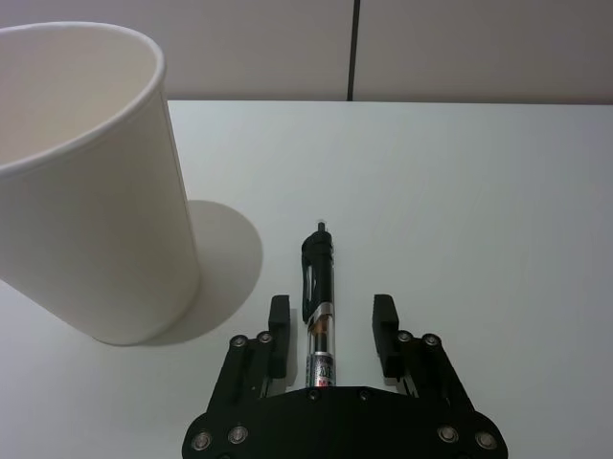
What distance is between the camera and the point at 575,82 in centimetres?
29.7

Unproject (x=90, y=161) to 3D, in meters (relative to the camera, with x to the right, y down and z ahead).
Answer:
(-0.055, -0.017, 0.095)

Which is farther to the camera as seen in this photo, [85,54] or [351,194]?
[351,194]

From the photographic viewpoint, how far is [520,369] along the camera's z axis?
16.6cm

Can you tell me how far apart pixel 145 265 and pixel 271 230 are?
90mm

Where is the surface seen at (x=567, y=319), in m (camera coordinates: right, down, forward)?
(0.126, 0.044, 0.182)

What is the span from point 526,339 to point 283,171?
169 mm

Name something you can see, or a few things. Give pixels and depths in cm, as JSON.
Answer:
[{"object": "white desk", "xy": [479, 191], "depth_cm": 23.9}, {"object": "white paper cup", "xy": [87, 183], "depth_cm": 9.8}, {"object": "black pen", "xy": [318, 273], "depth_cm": 18.6}]

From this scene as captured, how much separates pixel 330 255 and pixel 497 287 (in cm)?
8.8

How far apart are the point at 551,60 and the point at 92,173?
0.33 metres

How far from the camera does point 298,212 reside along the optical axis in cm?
22.8

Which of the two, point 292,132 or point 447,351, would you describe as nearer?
point 447,351

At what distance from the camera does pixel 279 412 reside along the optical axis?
0.11 m

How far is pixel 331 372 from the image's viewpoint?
0.16m

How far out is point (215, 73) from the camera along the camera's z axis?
0.30m

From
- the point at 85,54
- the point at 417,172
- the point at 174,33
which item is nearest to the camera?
the point at 85,54

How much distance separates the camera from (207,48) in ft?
0.94

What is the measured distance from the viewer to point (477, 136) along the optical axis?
0.28 meters
